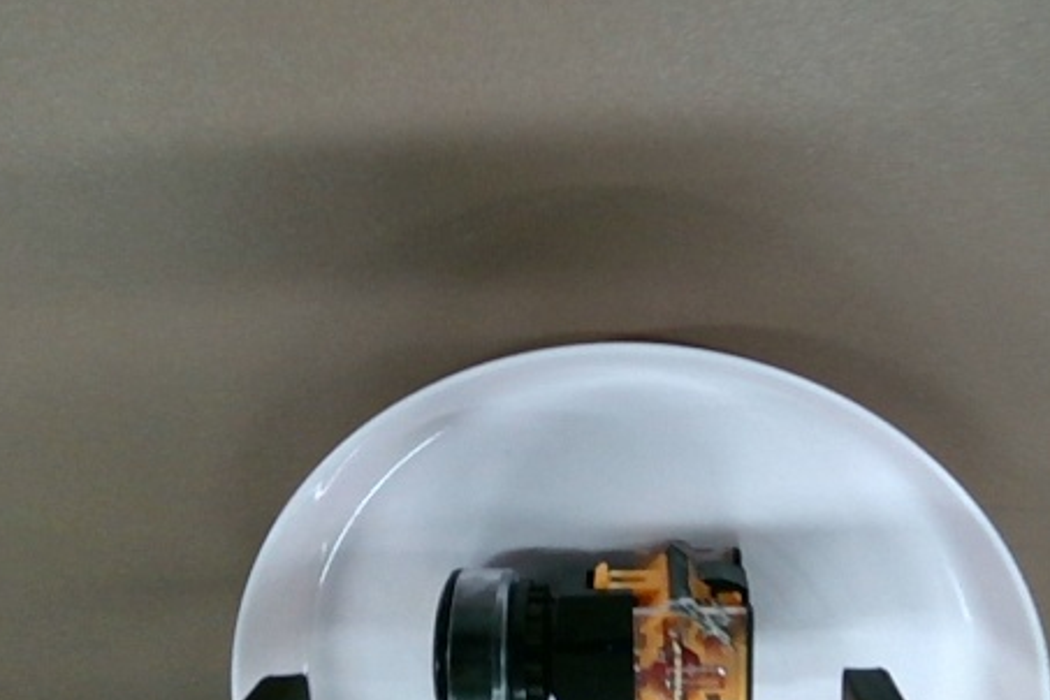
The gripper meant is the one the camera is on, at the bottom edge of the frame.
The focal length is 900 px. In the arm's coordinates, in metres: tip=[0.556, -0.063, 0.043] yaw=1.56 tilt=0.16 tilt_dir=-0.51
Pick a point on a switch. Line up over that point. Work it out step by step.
Switch: pixel (596, 647)
Spot straight below the gripper: (591, 618)
Error right in the image ≈ 0.001 m
Error up in the image ≈ -0.005 m
Image right, in the arm's axes = (cos(yaw), sin(yaw)) = (cos(1.56), sin(1.56)) = (0.011, 1.000)
Image up, in the arm's axes = (-sin(yaw), cos(yaw)) = (-1.000, 0.011)
Move = error right × image right + error up × image up = 0.001 × (0.011, 1.000) + (-0.005) × (-1.000, 0.011) = (0.005, 0.001) m
New position = tip + move = (0.556, -0.063) + (0.005, 0.001) = (0.561, -0.062) m
Distance to move = √(0.005² + 0.001²) = 0.005 m
Lined up to begin with (within 0.02 m)? 0.005 < 0.02, so yes
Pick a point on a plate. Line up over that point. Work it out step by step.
Plate: pixel (587, 439)
Spot straight below the gripper: (591, 618)
Error right in the image ≈ -0.002 m
Error up in the image ≈ 0.033 m
Image right, in the arm's axes = (cos(yaw), sin(yaw)) = (cos(1.56), sin(1.56)) = (0.011, 1.000)
Image up, in the arm's axes = (-sin(yaw), cos(yaw)) = (-1.000, 0.011)
Move = error right × image right + error up × image up = -0.002 × (0.011, 1.000) + 0.033 × (-1.000, 0.011) = (-0.033, -0.002) m
New position = tip + move = (0.556, -0.063) + (-0.033, -0.002) = (0.523, -0.065) m
Distance to move = √((-0.033)² + (-0.002)²) = 0.033 m
Lined up to begin with (within 0.02 m)? 0.033 ≥ 0.02, so no
